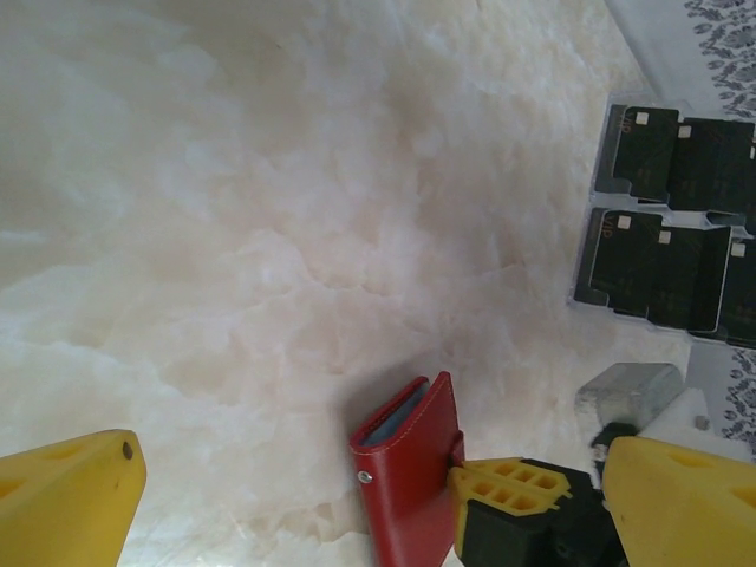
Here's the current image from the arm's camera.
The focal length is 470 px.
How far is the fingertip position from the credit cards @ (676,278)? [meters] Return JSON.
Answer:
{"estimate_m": 0.369}
